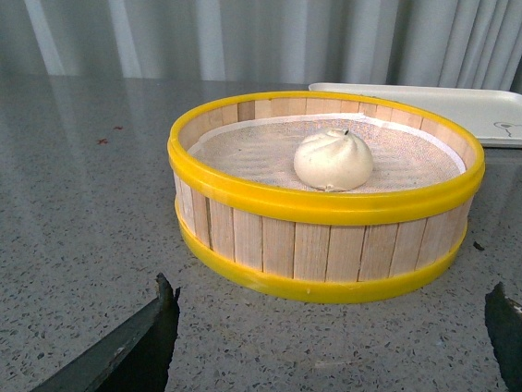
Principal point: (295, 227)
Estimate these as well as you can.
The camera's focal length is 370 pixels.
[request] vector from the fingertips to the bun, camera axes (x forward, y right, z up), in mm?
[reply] 157, 18, 69
